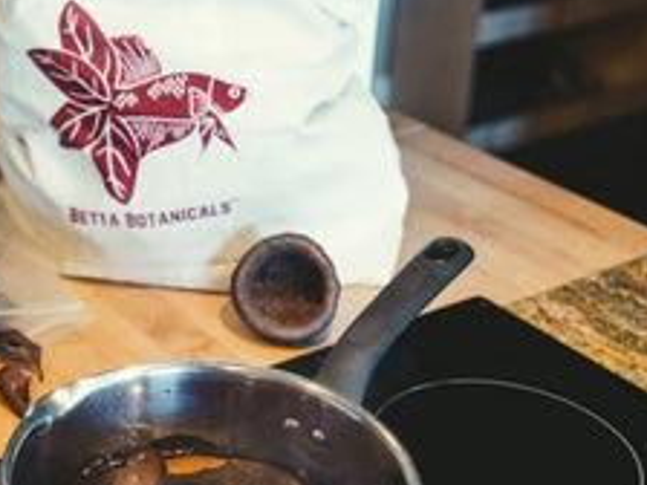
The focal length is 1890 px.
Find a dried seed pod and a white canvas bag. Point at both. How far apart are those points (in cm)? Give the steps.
Dried seed pod: at (287, 290), depth ≈ 116.1 cm
White canvas bag: at (189, 96), depth ≈ 113.5 cm
Gap in the image plane ≈ 13.2 cm
Depth gap = 116.1 - 113.5 = 2.6 cm
Straight-line distance = √(gap in the image plane² + depth gap²) = √(13.2² + 2.6²) = 13.5 cm
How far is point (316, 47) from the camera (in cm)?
114.4
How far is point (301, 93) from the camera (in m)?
1.15
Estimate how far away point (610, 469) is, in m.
1.03
